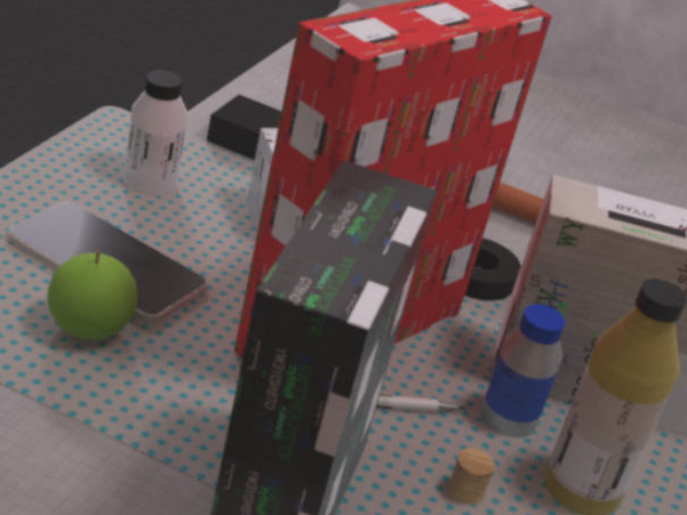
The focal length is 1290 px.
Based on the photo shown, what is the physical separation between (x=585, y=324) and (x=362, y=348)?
340 millimetres

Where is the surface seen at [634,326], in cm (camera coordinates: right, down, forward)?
(18.7, 4.4, 82.9)

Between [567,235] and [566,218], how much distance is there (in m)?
0.014

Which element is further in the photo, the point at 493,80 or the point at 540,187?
the point at 540,187

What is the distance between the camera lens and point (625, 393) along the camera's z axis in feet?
2.742

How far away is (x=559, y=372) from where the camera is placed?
98.2cm

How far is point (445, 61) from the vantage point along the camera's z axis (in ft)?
2.801

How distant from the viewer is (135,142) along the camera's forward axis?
3.606 ft

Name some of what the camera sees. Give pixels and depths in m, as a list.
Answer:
- cylinder (471,476): 0.866 m
- bottle (525,373): 0.917 m

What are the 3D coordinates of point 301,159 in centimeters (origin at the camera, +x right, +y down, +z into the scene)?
(-2.8, -6.5, 85.2)

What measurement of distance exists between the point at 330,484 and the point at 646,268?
0.316m

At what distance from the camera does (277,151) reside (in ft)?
2.846

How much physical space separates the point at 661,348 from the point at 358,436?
0.202 m

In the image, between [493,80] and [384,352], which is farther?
[493,80]

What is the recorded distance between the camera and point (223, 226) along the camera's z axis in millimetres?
1104

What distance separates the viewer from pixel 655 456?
37.97 inches

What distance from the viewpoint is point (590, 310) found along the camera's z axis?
0.948 metres
